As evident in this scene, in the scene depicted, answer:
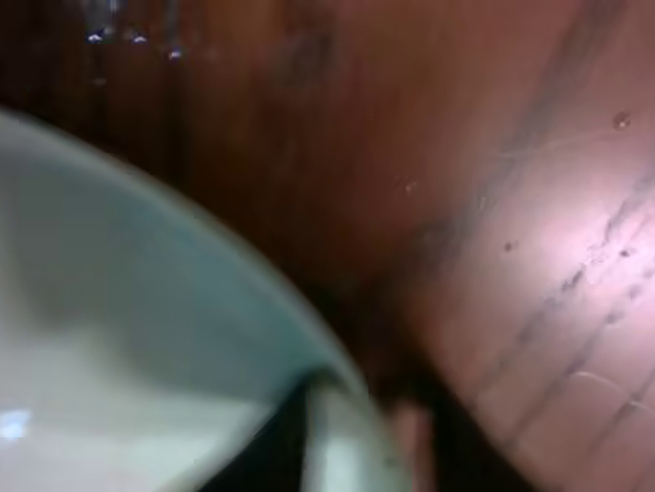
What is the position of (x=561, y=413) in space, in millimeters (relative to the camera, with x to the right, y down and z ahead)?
(52, 37, 93)

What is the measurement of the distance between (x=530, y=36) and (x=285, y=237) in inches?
2.19

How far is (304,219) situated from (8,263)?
6.5cm

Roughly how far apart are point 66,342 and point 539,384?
0.347 ft

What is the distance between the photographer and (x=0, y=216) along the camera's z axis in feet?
0.309

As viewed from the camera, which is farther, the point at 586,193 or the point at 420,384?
the point at 420,384

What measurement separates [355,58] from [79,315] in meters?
0.080

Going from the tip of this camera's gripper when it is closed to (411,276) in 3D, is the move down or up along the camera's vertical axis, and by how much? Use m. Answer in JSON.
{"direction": "up", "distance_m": 0.028}

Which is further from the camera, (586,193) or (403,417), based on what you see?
(403,417)

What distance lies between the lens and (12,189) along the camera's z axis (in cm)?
9.1

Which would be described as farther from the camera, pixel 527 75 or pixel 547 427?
pixel 547 427

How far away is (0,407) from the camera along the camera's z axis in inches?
4.56

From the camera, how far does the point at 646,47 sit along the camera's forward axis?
0.218 ft

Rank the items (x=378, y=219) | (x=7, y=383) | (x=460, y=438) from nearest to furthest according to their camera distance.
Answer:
(x=460, y=438), (x=378, y=219), (x=7, y=383)

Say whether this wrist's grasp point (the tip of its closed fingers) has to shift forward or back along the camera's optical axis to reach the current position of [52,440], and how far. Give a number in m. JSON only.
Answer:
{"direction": "forward", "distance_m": 0.024}

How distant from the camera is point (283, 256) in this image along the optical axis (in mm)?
90

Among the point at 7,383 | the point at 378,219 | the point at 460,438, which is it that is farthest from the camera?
the point at 7,383

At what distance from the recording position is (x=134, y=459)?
0.118 metres

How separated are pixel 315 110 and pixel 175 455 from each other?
0.093 metres

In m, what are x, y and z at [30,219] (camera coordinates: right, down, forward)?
(-0.059, -0.005, 0.093)

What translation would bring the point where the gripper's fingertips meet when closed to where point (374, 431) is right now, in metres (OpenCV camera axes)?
(0.003, 0.008, 0.007)

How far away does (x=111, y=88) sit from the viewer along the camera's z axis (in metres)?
0.083

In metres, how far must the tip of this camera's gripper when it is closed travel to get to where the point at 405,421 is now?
0.013

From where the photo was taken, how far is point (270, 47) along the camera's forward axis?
76 mm

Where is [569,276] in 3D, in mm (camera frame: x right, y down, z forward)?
(47, 6, 82)

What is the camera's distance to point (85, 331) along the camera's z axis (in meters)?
0.103
